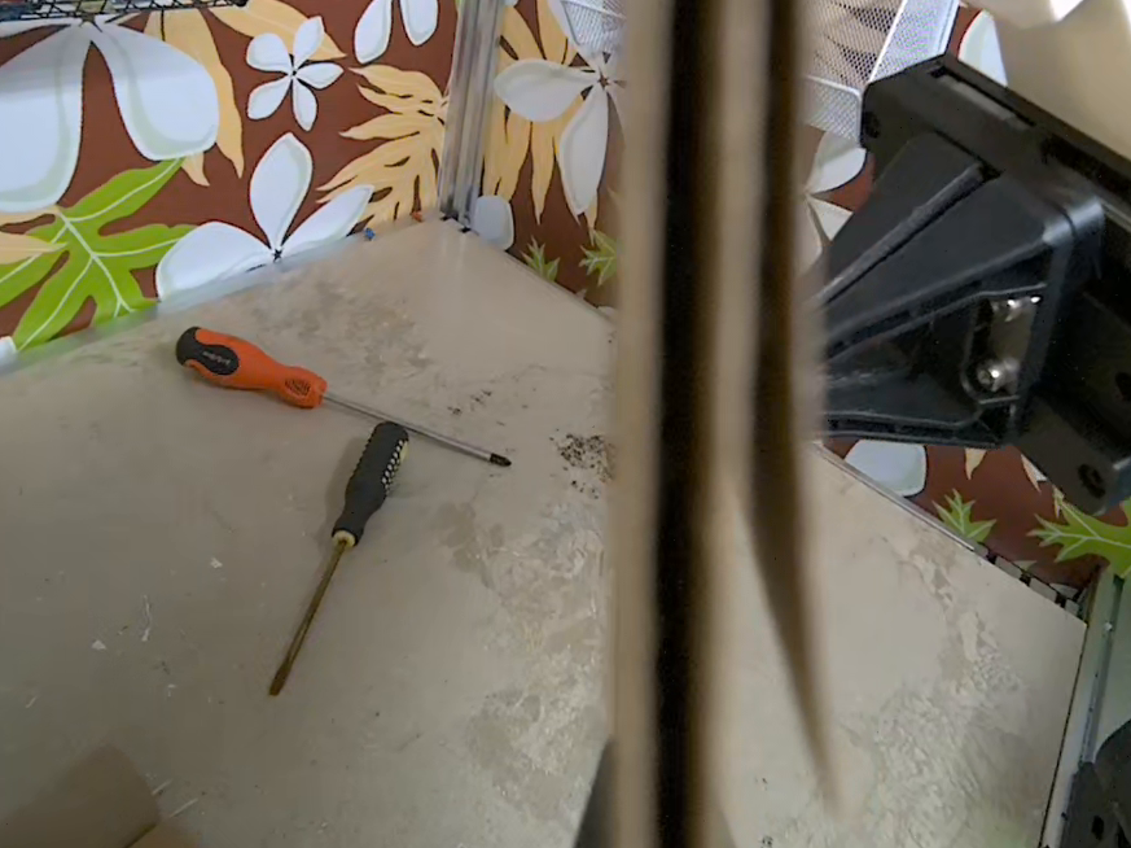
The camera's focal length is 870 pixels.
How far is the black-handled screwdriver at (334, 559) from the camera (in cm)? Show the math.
True size ≈ 18.3 cm
Edges: (271, 694), (398, 424)
Size in pixels = sqrt((398 - 271)^2 + (694 - 424)^2) = 298 px
Distance from the camera = focal length * true size / size in pixels = 870 * 18.3 / 298 = 53.4 cm
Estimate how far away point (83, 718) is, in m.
0.438
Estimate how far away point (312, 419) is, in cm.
64.5
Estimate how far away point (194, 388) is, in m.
0.642
